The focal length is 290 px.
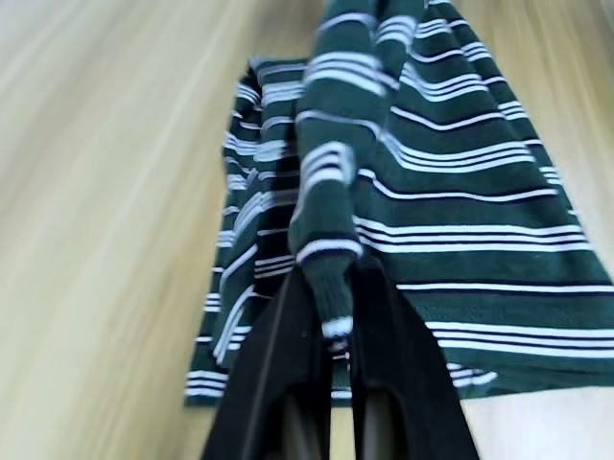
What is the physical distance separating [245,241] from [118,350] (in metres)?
0.094

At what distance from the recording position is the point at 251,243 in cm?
14.5

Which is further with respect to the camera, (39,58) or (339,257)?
(39,58)

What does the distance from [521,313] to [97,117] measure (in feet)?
1.070

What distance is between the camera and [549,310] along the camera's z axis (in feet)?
0.406

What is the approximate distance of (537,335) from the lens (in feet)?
0.394

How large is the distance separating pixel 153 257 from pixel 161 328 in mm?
46

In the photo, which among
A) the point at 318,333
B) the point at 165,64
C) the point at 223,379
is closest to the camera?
the point at 318,333

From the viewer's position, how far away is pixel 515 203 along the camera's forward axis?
0.146 m

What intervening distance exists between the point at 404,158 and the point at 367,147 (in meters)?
0.043

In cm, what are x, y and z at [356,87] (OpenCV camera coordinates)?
(1.8, -6.6, 12.2)

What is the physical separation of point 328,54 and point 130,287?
165 millimetres

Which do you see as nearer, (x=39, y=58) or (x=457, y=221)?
(x=457, y=221)

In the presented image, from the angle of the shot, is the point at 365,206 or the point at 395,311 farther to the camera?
the point at 365,206

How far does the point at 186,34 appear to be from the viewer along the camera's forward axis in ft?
0.920

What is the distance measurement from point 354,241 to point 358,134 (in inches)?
2.46

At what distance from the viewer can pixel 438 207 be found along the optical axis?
147 millimetres

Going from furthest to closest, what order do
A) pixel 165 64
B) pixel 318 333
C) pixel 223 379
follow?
pixel 165 64 > pixel 223 379 > pixel 318 333

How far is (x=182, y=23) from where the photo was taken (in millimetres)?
291

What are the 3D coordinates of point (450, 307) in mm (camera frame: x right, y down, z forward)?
(60, 28, 127)

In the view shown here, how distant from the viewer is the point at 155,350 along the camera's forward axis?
0.155m

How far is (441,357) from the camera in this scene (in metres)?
0.061

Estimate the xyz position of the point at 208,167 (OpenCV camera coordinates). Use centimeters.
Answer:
(-7.4, -5.5, 20.5)
